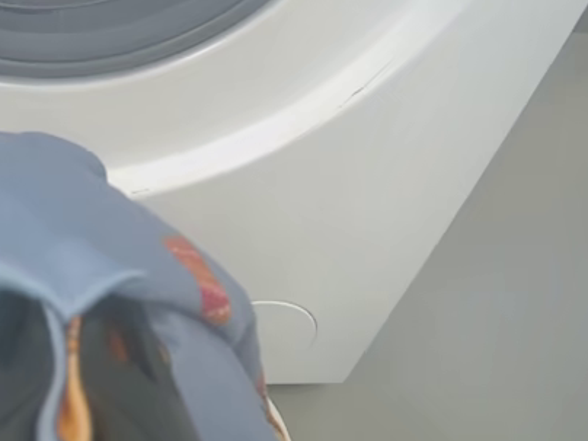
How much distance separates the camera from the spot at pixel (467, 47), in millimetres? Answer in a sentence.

The spot at pixel (467, 47) lies at roughly 402 millimetres from the camera.

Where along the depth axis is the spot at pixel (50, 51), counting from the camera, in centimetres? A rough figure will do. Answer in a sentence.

The spot at pixel (50, 51) has a depth from the camera of 35 centimetres.

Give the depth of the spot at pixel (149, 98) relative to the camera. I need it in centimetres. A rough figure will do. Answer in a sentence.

In this image, the depth of the spot at pixel (149, 98) is roughly 39 centimetres.

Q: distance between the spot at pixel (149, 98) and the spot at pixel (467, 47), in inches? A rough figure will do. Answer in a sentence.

The direct distance between the spot at pixel (149, 98) and the spot at pixel (467, 47) works out to 7 inches.

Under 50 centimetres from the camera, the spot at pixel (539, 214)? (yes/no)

no

